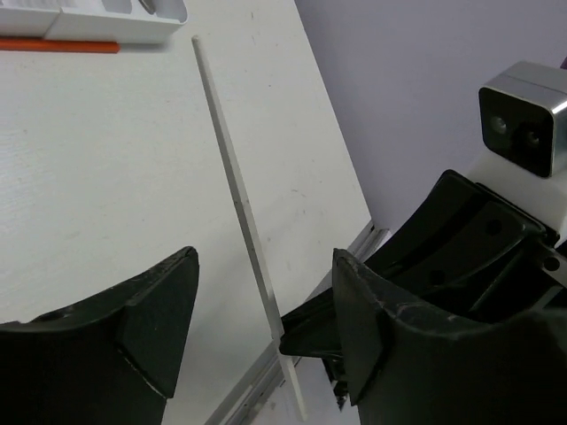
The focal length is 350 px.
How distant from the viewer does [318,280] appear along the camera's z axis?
529 mm

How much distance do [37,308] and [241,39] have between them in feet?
1.360

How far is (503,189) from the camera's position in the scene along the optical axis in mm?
174

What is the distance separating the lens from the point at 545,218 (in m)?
0.161

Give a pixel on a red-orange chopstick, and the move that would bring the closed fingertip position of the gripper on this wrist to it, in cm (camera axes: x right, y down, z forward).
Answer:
(53, 45), offset (-17.4, -15.4, 12.7)

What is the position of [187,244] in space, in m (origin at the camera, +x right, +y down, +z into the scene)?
(-0.090, 0.029, 0.350)

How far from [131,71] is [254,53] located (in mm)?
224

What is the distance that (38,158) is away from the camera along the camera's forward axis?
0.256 meters

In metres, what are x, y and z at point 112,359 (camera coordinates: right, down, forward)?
(-0.036, 0.031, 0.075)

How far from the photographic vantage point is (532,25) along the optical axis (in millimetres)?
541

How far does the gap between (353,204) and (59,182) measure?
1.717 ft

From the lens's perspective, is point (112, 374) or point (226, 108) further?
point (226, 108)

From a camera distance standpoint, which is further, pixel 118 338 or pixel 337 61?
pixel 337 61

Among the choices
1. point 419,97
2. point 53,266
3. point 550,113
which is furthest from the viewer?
point 419,97

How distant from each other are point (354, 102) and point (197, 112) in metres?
0.426

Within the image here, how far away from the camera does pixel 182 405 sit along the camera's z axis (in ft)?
1.024

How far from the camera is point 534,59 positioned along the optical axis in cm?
55.4

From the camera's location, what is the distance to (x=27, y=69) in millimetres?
261
